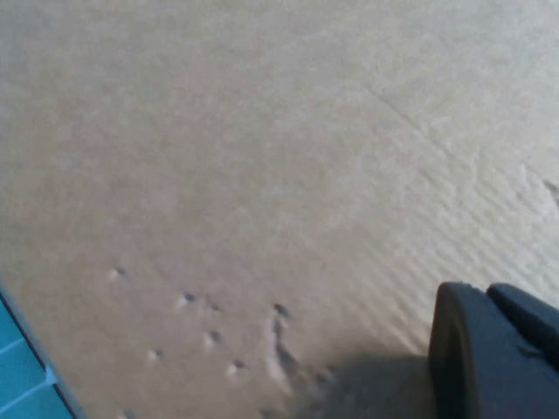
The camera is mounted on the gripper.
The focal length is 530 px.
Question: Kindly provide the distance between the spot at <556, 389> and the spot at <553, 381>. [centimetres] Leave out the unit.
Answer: 0.7

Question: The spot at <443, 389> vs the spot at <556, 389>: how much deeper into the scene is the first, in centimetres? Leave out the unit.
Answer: 3.1

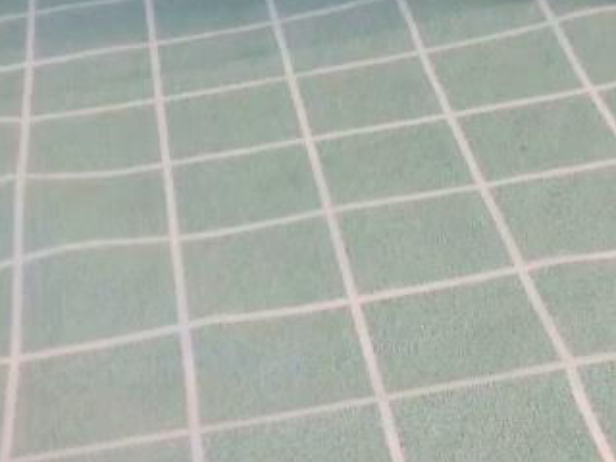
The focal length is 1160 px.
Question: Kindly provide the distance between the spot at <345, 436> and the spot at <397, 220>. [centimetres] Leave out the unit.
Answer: 8.1

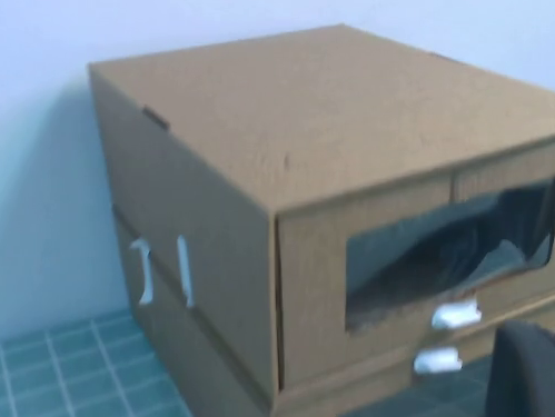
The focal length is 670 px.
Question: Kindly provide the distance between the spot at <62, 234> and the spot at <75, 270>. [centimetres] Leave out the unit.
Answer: 4.5

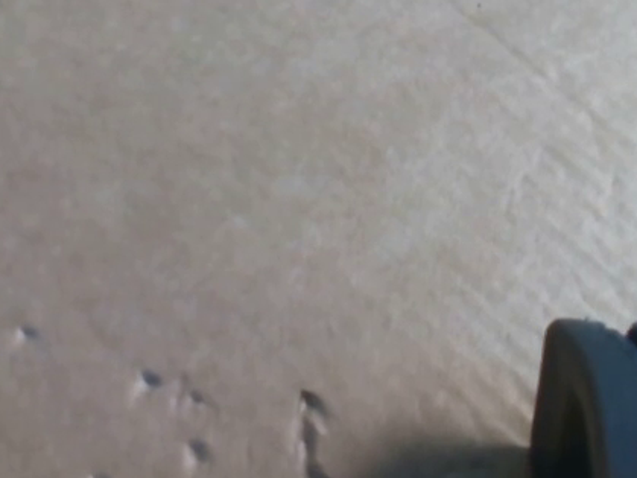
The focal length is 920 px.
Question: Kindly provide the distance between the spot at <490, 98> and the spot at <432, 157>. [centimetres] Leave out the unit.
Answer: 1.5

